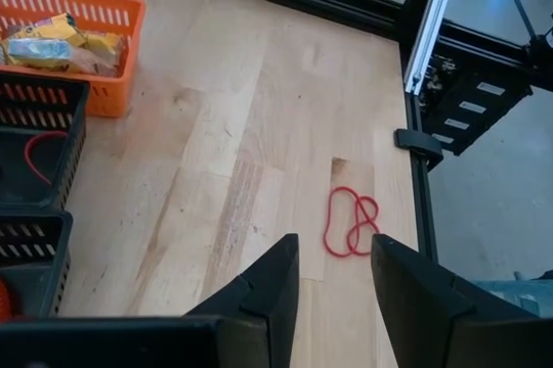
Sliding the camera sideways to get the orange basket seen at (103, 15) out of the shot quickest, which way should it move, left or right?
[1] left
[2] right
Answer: 2
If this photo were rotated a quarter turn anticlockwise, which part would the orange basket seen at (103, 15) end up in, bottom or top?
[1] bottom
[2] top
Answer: 1
